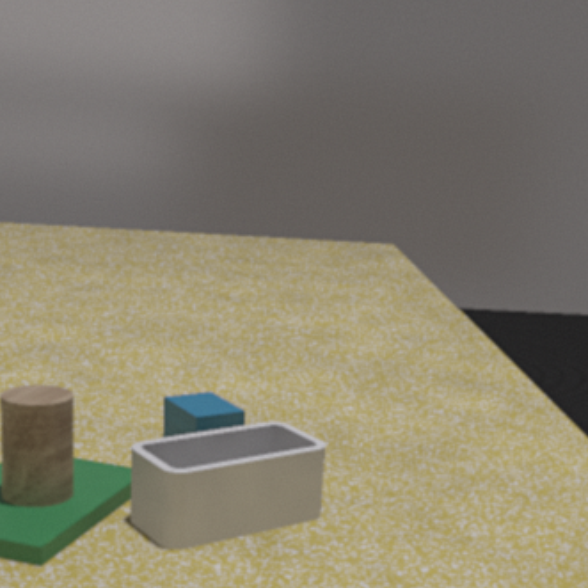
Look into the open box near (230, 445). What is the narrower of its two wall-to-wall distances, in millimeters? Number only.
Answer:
36
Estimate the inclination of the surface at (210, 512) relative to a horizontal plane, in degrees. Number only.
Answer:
90
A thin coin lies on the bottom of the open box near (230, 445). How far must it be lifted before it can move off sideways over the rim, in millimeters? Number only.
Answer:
32
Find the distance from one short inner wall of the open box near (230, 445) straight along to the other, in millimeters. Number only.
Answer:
77
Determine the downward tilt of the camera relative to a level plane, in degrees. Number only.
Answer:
11
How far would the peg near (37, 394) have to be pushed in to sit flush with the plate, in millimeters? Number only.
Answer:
48
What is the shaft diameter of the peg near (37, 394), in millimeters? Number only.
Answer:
32
